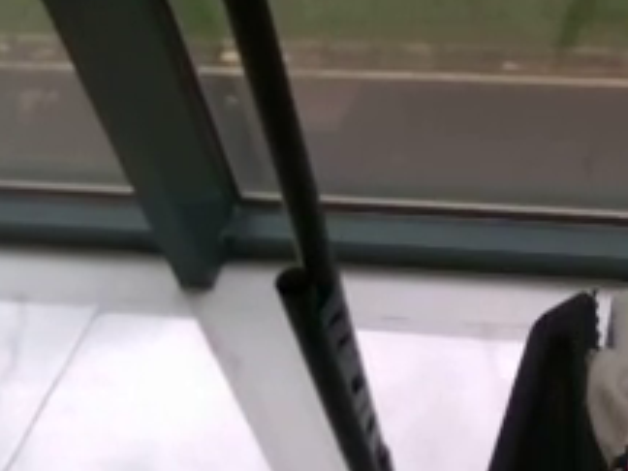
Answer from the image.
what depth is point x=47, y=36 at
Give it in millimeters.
1510 millimeters
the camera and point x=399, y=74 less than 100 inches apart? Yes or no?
yes
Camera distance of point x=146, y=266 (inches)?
68.2 inches
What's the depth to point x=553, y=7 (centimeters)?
125.6 centimeters
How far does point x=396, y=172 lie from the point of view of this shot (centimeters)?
155.2 centimeters
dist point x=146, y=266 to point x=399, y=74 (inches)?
23.5 inches
